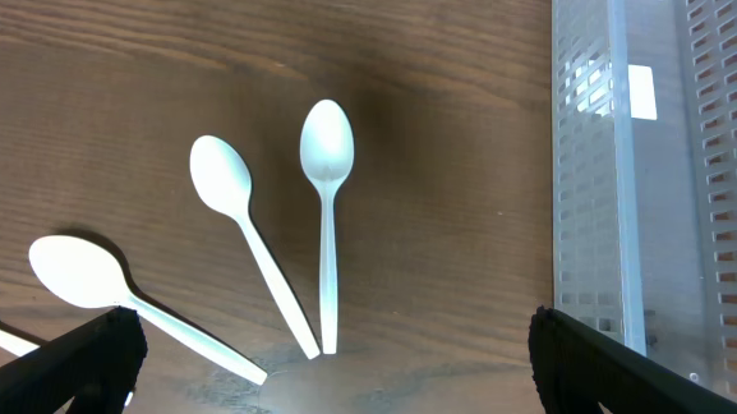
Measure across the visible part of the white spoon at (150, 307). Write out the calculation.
True size: about 14.3 cm
Edge pixels: (31, 248), (228, 346)
Size in pixels = sqrt((228 - 31)^2 + (346 - 248)^2) = 220 px
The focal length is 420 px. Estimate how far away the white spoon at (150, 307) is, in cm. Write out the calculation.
Depth = focal length * true size / size in pixels = 420 * 14.3 / 220 = 27.3 cm
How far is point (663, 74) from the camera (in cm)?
31.9
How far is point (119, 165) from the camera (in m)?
0.289
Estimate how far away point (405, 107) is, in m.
0.308
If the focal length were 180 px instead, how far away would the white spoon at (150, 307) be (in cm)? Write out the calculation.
Depth = focal length * true size / size in pixels = 180 * 14.3 / 220 = 11.7 cm
